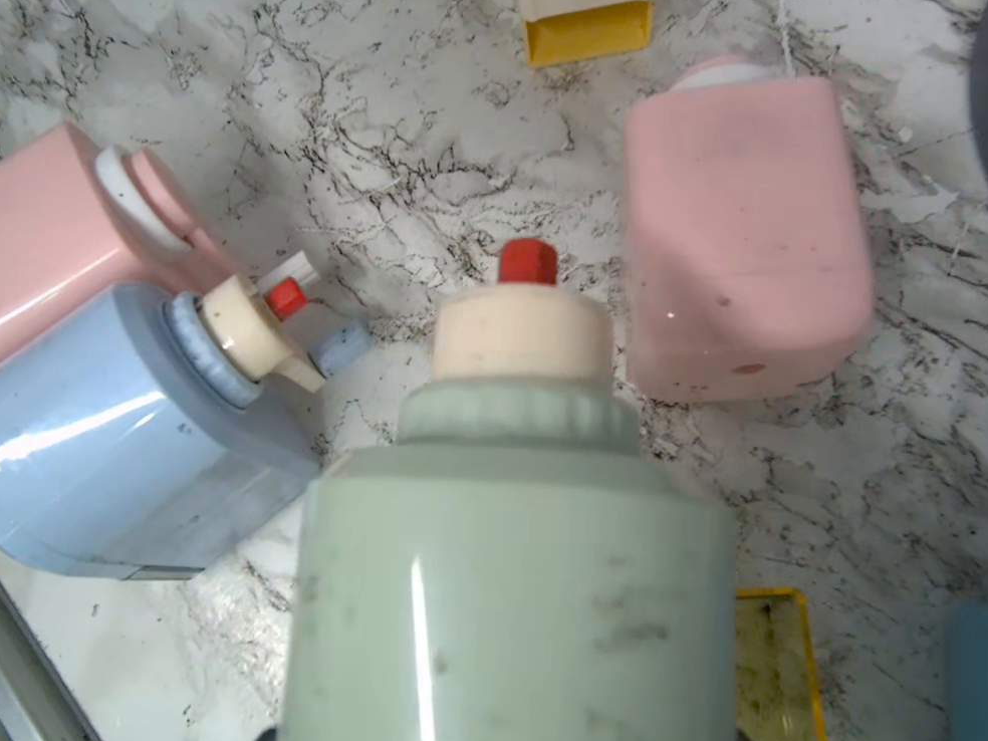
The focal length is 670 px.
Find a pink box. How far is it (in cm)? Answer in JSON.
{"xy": [751, 283], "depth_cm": 15.5}
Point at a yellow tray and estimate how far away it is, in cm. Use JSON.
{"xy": [778, 693], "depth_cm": 20.1}
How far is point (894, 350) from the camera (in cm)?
22.2
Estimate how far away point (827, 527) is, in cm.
21.1
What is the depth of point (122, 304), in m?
0.167
